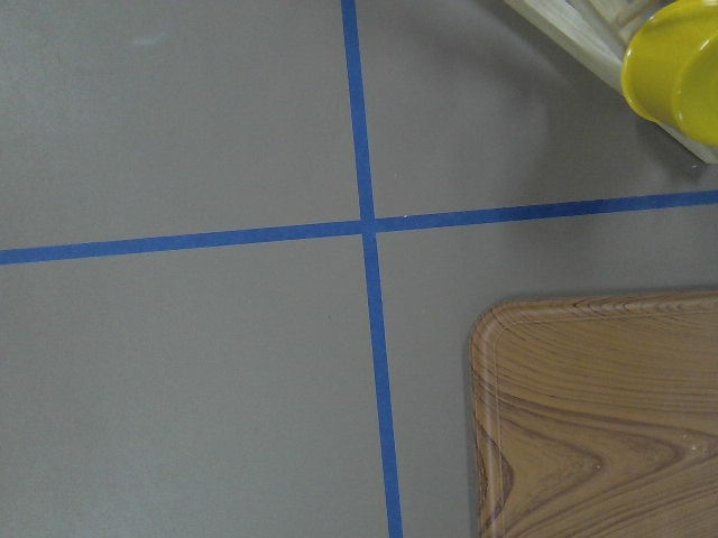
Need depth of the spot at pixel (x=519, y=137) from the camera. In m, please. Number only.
0.371

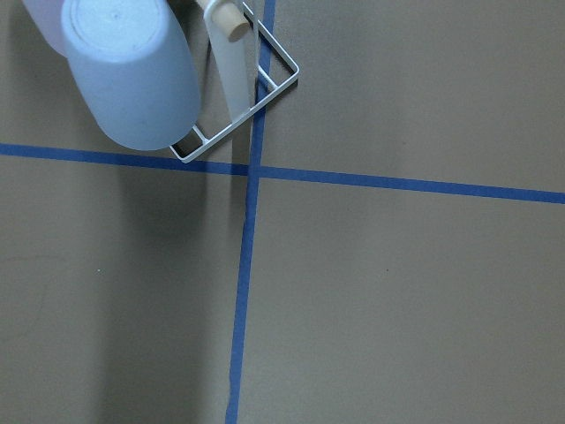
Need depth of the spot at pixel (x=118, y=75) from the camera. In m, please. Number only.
0.209

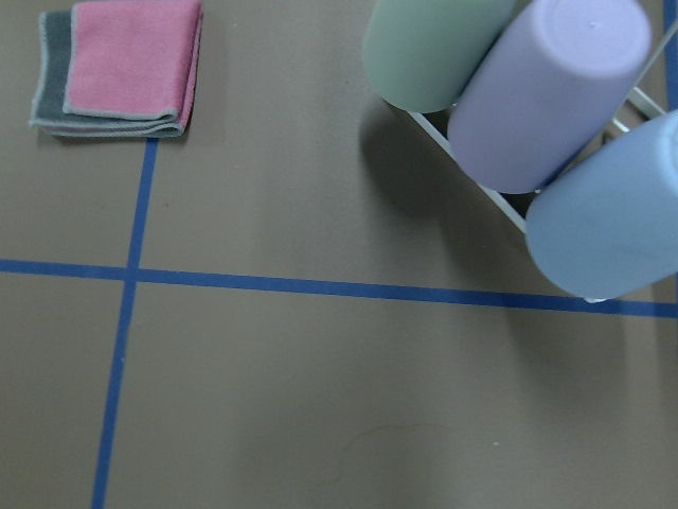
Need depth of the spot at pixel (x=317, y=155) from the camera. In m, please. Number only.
0.382

